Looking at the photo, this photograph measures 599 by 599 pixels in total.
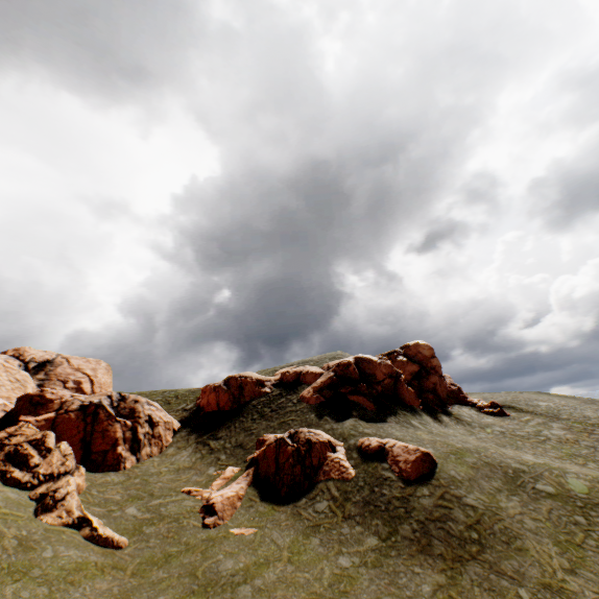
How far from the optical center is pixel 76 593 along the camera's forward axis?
43.0 ft

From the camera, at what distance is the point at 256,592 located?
46.3ft

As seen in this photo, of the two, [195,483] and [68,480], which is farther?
[195,483]

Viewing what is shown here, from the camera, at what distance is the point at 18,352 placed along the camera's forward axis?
53593 mm

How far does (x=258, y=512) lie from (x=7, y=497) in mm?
12694

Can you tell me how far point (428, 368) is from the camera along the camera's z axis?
40.6m

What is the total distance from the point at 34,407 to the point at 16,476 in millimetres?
10350

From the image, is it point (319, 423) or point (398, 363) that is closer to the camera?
point (319, 423)

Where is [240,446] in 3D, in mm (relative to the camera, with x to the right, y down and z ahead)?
(-4899, 12441, 28054)

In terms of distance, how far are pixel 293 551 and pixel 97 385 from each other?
171 feet

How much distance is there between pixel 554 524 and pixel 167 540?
66.0 ft

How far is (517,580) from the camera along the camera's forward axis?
14173 mm

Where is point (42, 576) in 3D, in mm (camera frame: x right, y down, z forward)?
(-10127, 11010, 13336)

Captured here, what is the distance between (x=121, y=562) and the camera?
15.4m

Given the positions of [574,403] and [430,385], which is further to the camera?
[574,403]

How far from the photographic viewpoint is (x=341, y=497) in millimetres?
20058

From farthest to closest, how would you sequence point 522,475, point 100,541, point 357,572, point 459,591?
point 522,475 → point 100,541 → point 357,572 → point 459,591

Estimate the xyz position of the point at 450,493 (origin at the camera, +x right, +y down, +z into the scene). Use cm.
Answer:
(856, 1110, 1896)

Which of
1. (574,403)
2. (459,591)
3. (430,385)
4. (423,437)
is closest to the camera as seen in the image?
(459,591)

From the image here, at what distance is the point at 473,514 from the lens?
693 inches

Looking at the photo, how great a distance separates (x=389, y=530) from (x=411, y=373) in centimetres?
2413

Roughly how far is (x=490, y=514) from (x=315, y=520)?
9278 mm

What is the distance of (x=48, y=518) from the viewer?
53.8ft
